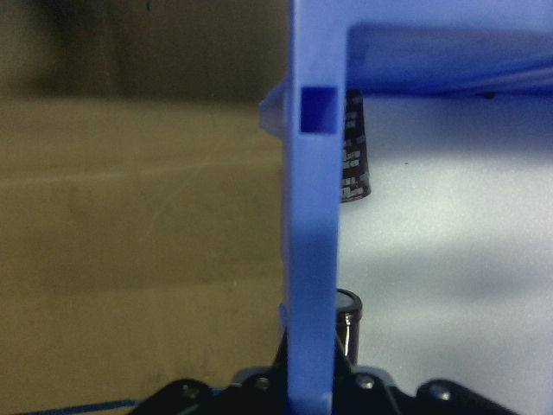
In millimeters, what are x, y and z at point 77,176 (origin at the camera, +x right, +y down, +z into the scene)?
(-160, -24, 316)

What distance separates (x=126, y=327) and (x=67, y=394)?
0.310 feet

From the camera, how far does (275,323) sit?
0.385 meters

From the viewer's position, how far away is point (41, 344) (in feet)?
1.176

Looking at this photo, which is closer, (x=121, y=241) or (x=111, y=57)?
(x=111, y=57)

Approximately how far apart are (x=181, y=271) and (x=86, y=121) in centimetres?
14.5

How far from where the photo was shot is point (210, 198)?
33.6cm

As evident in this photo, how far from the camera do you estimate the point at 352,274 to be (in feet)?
1.205

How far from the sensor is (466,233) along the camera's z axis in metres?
0.362

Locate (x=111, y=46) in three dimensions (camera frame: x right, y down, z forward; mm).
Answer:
(-122, -116, 289)

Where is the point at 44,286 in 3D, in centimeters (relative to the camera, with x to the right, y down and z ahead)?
(-20.2, 6.8, 34.1)

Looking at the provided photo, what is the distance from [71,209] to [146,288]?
0.092 metres

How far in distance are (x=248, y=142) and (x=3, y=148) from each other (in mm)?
185

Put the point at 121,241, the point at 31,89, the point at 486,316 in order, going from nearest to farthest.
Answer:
the point at 31,89
the point at 121,241
the point at 486,316

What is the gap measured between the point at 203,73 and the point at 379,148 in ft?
0.499

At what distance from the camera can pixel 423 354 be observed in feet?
1.315

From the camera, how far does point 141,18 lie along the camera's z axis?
0.286 metres

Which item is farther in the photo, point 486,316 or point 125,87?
point 486,316

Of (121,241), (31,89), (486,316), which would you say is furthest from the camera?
(486,316)

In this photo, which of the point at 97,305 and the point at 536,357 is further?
the point at 536,357

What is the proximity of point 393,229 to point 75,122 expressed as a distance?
0.274 meters

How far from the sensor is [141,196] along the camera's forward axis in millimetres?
328

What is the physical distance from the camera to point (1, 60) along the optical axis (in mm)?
282
